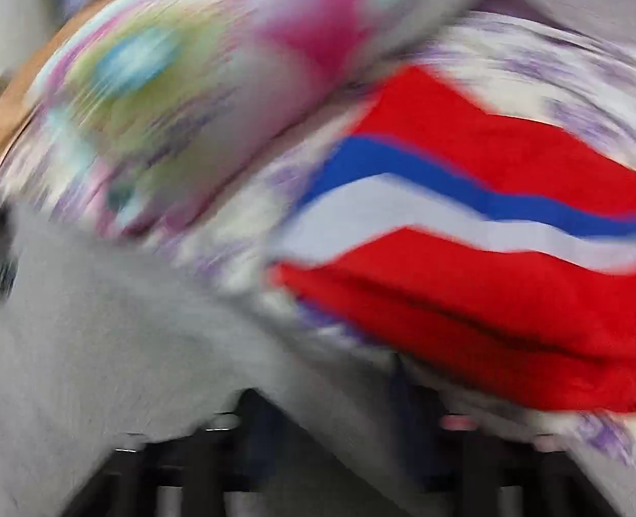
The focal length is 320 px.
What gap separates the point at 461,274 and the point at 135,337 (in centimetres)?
14.6

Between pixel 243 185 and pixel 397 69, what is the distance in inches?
6.25

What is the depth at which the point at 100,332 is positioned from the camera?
13.2cm

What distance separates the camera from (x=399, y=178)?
4.91 inches

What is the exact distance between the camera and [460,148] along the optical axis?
0.459ft

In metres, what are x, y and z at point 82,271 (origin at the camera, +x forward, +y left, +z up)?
(0.155, 0.145, -0.004)

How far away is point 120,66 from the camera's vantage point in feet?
0.314

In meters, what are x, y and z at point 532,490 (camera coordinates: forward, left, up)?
(0.047, -0.051, -0.055)

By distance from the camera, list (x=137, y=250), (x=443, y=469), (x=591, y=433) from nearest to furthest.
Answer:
(x=443, y=469), (x=591, y=433), (x=137, y=250)

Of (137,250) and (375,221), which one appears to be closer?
(375,221)

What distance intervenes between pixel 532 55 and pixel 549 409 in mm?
317

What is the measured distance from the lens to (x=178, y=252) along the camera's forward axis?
0.147 m

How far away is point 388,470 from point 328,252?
0.088m

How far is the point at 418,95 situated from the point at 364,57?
0.063 m

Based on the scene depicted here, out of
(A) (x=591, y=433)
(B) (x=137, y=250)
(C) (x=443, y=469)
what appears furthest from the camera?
(B) (x=137, y=250)

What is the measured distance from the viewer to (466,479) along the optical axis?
0.050 meters

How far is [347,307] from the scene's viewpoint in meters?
0.114

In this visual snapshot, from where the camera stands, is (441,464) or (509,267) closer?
(441,464)

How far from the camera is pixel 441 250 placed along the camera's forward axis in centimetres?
11.1

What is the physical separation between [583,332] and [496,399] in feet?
0.155

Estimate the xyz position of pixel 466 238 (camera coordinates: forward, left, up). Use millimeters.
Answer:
(116, -59, 9)

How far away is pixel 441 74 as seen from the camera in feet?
0.688
